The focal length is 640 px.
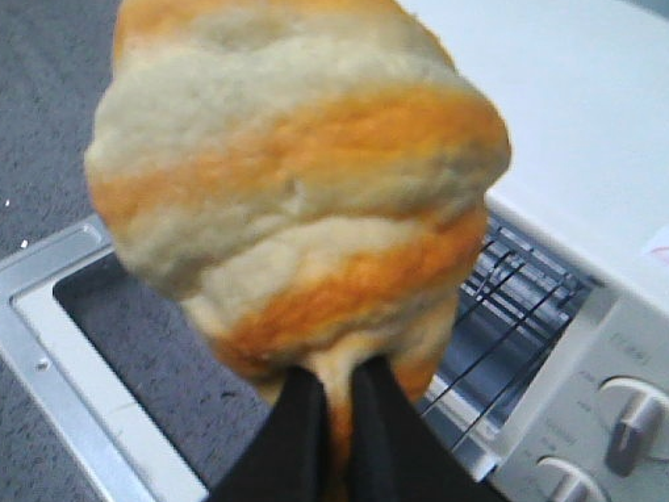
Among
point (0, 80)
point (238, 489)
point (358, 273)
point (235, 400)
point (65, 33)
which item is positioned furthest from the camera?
point (65, 33)

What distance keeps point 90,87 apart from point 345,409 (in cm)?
56.2

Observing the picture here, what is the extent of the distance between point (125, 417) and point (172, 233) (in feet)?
0.887

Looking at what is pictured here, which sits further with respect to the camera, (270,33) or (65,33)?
(65,33)

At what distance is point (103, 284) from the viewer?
1.403 ft

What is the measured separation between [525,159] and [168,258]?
0.637 feet

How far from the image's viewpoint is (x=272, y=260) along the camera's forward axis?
0.107 metres

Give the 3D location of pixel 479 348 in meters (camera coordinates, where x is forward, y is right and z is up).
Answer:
(0.394, 0.088, -0.060)

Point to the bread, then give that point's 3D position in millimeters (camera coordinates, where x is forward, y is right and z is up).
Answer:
(299,155), at (106, -6, 16)

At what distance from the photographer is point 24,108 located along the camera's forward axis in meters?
0.557

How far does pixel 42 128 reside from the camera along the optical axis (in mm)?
543

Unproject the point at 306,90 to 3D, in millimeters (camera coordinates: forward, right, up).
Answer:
(107, -5, 27)

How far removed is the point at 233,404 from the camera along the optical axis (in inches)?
15.57

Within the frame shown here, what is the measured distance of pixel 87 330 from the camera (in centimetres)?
41.4

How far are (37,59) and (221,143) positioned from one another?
0.584 meters

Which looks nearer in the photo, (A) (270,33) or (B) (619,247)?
(A) (270,33)

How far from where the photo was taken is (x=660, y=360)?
234 mm

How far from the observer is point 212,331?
10.9cm
